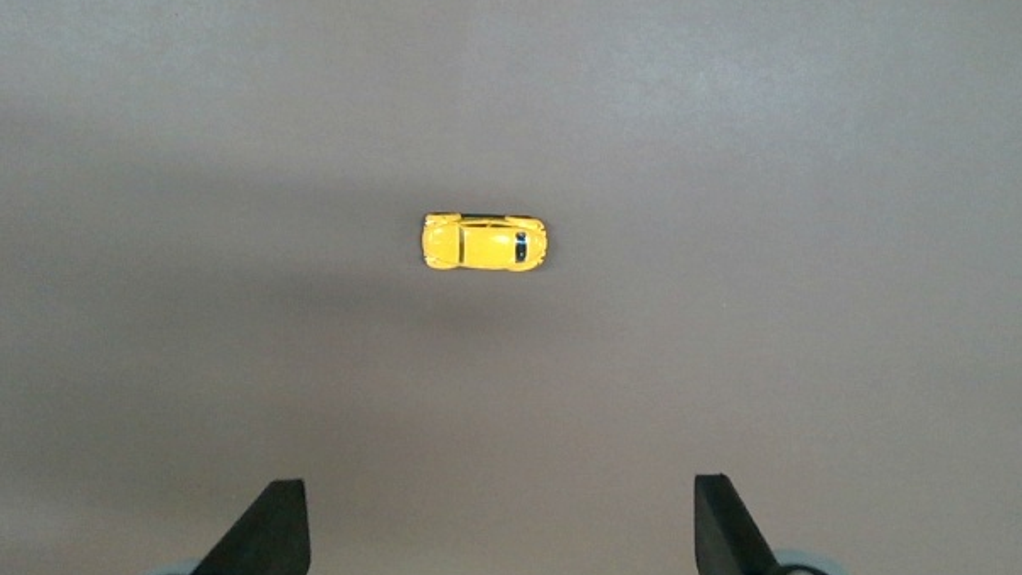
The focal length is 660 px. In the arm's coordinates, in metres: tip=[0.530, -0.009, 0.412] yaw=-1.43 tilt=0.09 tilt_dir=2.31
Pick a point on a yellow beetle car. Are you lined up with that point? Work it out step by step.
Yellow beetle car: at (458, 240)
Going straight down, the gripper lands at: (563, 237)
Error right in the image: about -0.083 m
Error up in the image: about 0.005 m
Image right, in the arm's axes = (cos(yaw), sin(yaw)) = (cos(-1.43), sin(-1.43)) = (0.140, -0.990)
Image up, in the arm's axes = (-sin(yaw), cos(yaw)) = (0.990, 0.140)
Move = error right * image right + error up * image up = -0.083 * (0.140, -0.990) + 0.005 * (0.990, 0.140) = (-0.007, 0.083) m
Goal = tip + move = (0.530, -0.009) + (-0.007, 0.083) = (0.523, 0.074) m
Distance to move = sqrt((-0.007)^2 + 0.083^2) = 0.083 m
Lined up (within 0.02 m)? 0.083 >= 0.02, so no
